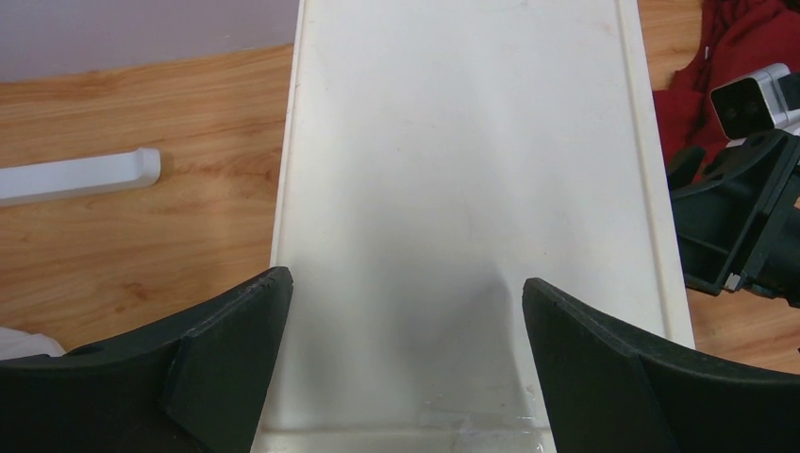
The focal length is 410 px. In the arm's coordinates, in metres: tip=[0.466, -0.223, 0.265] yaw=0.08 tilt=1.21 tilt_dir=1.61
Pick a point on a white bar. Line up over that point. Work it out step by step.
White bar: pixel (34, 183)
Where the gripper would land: (401, 289)
Error right in the image: about -0.316 m
Error up in the image: about 0.122 m
Image right, in the arm's axes = (cos(yaw), sin(yaw)) = (cos(0.08), sin(0.08)) = (0.997, 0.080)
Image up, in the arm's axes = (-sin(yaw), cos(yaw)) = (-0.080, 0.997)
Move = error right * image right + error up * image up = -0.316 * (0.997, 0.080) + 0.122 * (-0.080, 0.997) = (-0.325, 0.096) m
Goal = tip + move = (0.466, -0.223) + (-0.325, 0.096) = (0.141, -0.127) m
Length of the move = sqrt((-0.325)^2 + 0.096^2) = 0.339 m
Lined up before moving (within 0.02 m)? 0.339 >= 0.02, so no
